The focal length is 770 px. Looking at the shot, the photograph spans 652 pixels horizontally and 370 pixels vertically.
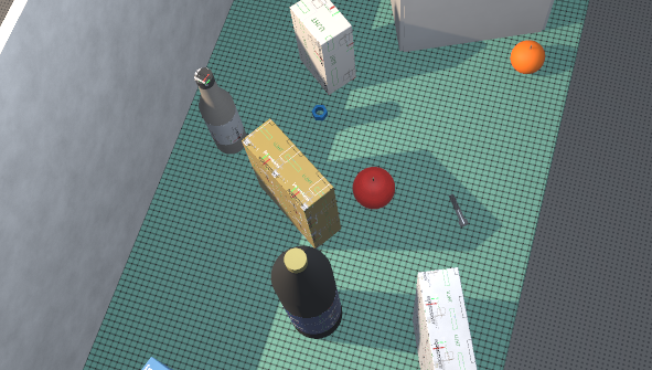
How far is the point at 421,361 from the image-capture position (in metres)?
1.178

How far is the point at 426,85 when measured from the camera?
144.3 cm

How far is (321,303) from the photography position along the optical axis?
1084 millimetres

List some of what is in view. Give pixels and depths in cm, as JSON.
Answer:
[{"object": "bottle", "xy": [308, 291], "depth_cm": 104.5}, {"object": "box", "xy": [324, 41], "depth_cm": 129.7}]

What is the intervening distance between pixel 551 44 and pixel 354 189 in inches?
18.82

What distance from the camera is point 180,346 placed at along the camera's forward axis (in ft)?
4.228

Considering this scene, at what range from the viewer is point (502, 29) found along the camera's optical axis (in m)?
1.444

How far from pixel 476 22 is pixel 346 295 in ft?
1.802

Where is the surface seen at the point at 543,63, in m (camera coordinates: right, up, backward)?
(0.393, 0.219, -1.406)

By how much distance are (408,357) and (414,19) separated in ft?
1.939

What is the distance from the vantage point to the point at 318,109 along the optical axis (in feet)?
4.715

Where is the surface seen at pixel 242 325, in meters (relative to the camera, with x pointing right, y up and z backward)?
(-0.143, -0.239, -1.294)

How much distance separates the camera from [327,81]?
140.4 cm

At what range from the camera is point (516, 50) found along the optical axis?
4.598ft
